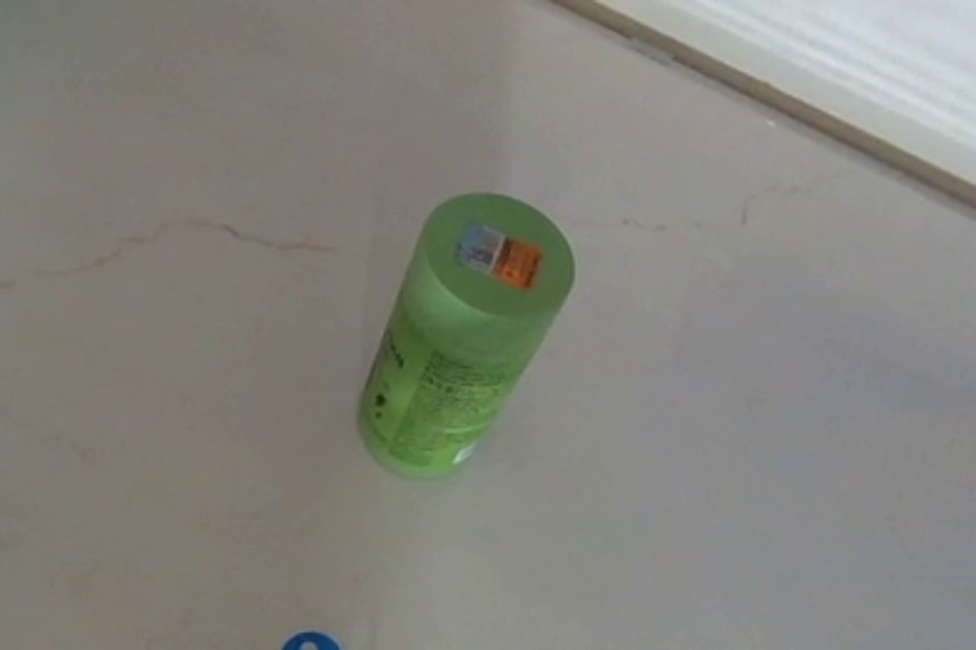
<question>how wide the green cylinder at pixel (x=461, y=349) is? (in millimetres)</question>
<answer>47 mm</answer>
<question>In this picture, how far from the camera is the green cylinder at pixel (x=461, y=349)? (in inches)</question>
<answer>11.9 in</answer>
